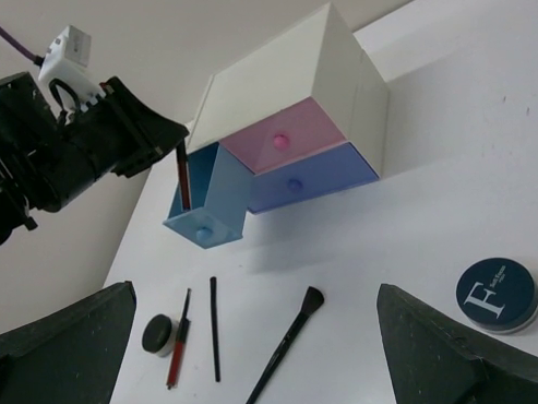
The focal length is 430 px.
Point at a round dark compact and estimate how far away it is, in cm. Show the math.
Pixel: (497, 290)
Edges: (471, 266), (528, 323)
Size in the image = √((528 − 471)² + (323 − 266)²) = 81 px
Actual size ≈ 6.6 cm
Distance = focal length × actual size / size in the image = 430 × 6.6 / 81 = 35.0 cm
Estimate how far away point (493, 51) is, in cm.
53.9
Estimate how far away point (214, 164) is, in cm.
59.1
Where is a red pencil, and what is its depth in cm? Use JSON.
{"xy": [177, 359], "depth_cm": 63.9}
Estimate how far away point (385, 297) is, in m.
0.14
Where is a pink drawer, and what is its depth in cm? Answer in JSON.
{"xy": [298, 132], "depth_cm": 50.9}
